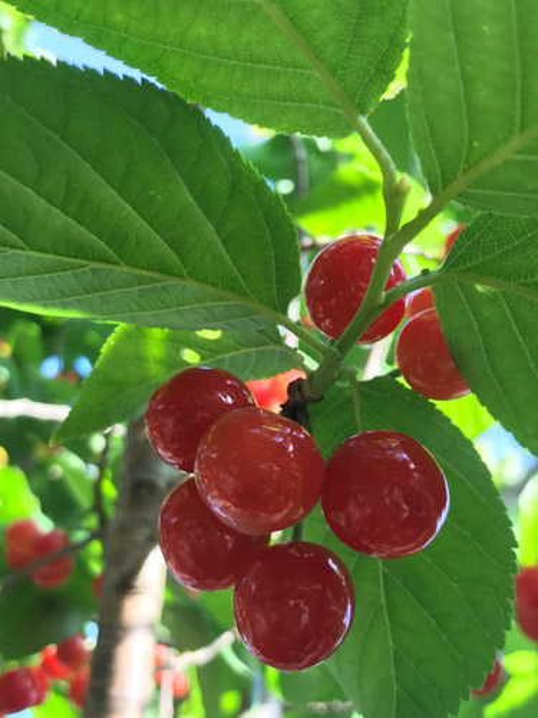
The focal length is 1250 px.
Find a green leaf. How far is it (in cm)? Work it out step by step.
Location: (161, 364)
Opposite edges: (55, 435), (279, 335)
Size in the image = √((279 − 55)² + (435 − 335)²) = 245 px
True size ≈ 4.5 cm
Depth = focal length × true size ÷ size in the image = 1250 × 4.5 ÷ 245 = 23.0 cm
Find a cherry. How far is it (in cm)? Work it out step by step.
Location: (385, 494)
Opposite edges: (343, 443), (425, 544)
Size in the image = √((425 − 343)² + (544 − 443)²) = 130 px
True size ≈ 2.0 cm
Depth = focal length × true size ÷ size in the image = 1250 × 2.0 ÷ 130 = 19.2 cm
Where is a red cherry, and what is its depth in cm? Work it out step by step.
Location: (258, 471)
Opposite edges: (203, 441), (314, 501)
Size in the image = √((314 − 203)² + (501 − 441)²) = 126 px
True size ≈ 1.9 cm
Depth = focal length × true size ÷ size in the image = 1250 × 1.9 ÷ 126 = 18.8 cm
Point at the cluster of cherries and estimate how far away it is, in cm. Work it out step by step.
Location: (279, 497)
Opposite edges: (147, 417), (393, 557)
Size in the image = √((393 − 147)² + (557 − 417)²) = 283 px
True size ≈ 4.4 cm
Depth = focal length × true size ÷ size in the image = 1250 × 4.4 ÷ 283 = 19.4 cm
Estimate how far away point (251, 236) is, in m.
0.189
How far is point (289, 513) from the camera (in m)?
0.185
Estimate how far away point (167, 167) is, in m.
0.180
